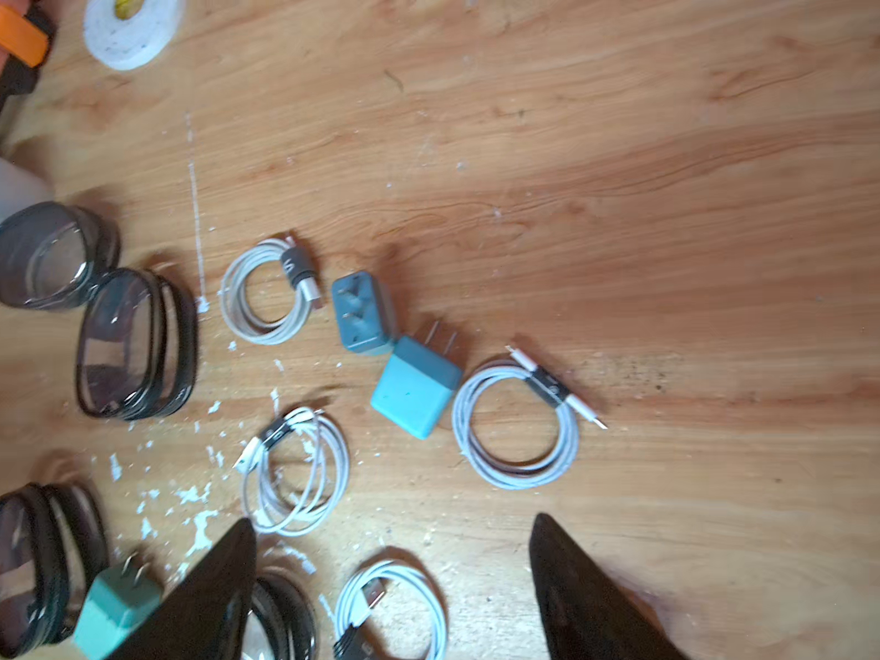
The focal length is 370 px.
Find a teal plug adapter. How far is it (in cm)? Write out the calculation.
Location: (420, 377)
Endpoints: (390, 358), (453, 394)
Size in pixels = sqrt((453 - 390)^2 + (394 - 358)^2) = 73 px
Real size ≈ 4.1 cm
Depth = focal length * real size / size in pixels = 370 * 4.1 / 73 = 20.8 cm
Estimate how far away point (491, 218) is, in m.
0.246
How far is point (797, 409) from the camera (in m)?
0.188
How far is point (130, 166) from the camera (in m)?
0.348
